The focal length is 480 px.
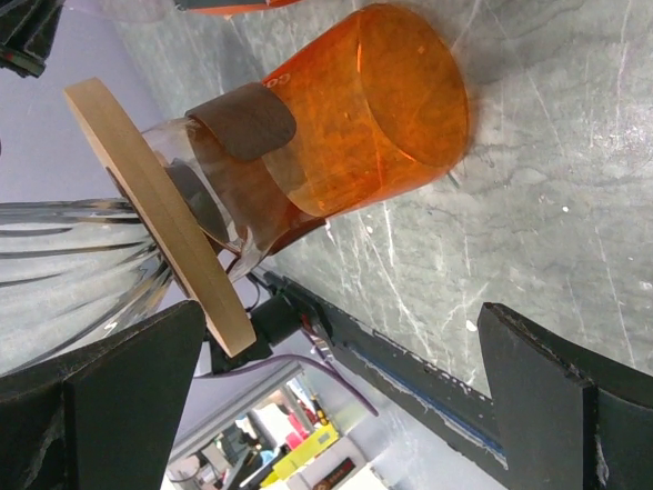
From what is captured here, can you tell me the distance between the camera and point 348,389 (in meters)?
0.708

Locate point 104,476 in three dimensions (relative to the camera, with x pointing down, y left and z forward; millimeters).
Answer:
(45, 43, 95)

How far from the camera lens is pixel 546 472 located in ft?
0.303

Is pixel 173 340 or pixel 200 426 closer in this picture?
pixel 173 340

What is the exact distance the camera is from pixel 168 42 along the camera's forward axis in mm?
570

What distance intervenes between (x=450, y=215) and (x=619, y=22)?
14.1 cm

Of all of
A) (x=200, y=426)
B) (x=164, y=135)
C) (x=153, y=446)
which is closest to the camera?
(x=153, y=446)

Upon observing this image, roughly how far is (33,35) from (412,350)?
0.419 m

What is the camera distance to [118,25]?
29.48 inches

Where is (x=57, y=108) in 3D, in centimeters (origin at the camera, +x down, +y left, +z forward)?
(-21.7, 42.8, 79.6)

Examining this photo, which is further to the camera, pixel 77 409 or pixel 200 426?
pixel 200 426

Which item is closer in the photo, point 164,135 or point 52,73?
point 164,135

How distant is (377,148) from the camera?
0.650 ft

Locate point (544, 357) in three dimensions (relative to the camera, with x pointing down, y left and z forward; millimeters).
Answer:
(23, -44, 93)

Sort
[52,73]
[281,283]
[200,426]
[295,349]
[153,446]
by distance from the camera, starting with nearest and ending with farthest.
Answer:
[153,446] → [281,283] → [52,73] → [295,349] → [200,426]

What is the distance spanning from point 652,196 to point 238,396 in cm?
95.4

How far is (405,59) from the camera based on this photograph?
20.1 cm

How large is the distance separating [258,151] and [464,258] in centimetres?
15.2

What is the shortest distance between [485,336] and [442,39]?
133 mm

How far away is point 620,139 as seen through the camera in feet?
0.521

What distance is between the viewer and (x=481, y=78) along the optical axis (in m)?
0.198

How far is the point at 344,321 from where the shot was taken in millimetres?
568

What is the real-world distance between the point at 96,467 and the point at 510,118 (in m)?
0.184
